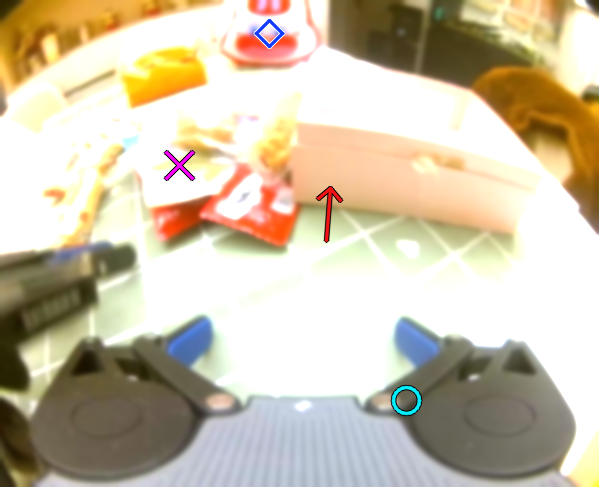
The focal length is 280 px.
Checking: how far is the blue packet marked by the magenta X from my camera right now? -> Around 19.7 centimeters.
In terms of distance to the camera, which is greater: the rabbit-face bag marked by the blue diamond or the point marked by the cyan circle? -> The rabbit-face bag marked by the blue diamond.
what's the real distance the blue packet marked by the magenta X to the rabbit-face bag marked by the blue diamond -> Around 42.4 centimeters.
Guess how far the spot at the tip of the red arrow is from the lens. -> Around 19.8 centimeters.
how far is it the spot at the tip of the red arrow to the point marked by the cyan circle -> Around 16.4 centimeters.
